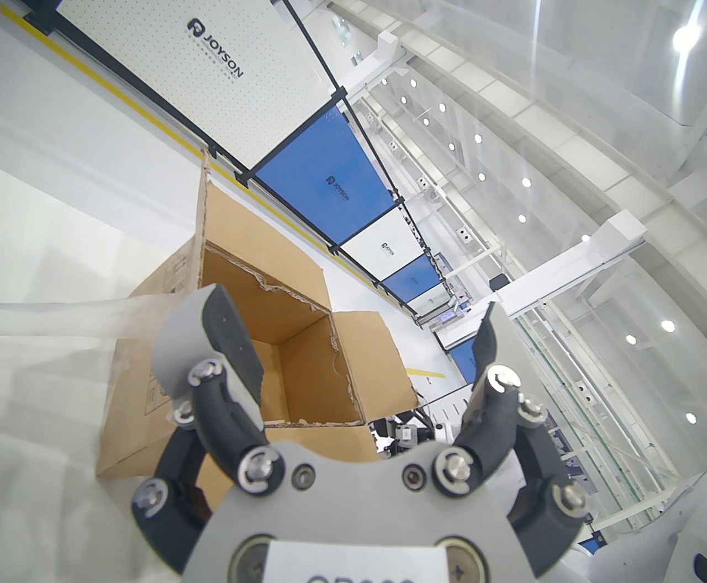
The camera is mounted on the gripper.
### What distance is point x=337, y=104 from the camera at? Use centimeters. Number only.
220.5

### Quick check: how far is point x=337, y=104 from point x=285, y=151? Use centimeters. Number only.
60.0

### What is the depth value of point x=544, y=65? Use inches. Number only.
163.9

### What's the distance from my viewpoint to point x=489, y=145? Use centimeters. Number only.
579.5

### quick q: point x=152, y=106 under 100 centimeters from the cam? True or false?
false

